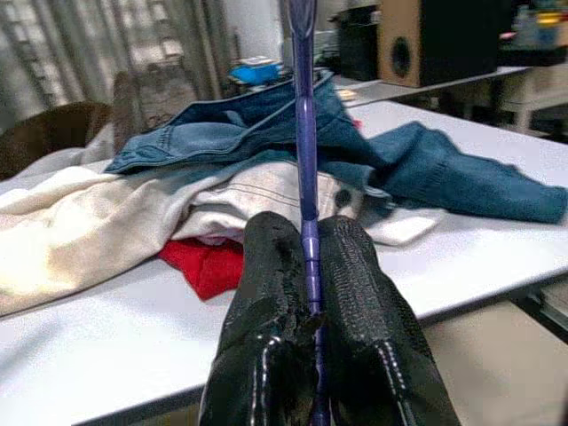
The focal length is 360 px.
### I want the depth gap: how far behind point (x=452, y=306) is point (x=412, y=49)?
70.1 centimetres

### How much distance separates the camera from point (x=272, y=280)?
6.9 centimetres

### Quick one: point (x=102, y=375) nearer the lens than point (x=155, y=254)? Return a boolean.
True

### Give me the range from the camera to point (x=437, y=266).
30.1 centimetres

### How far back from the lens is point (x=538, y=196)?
32.8 centimetres

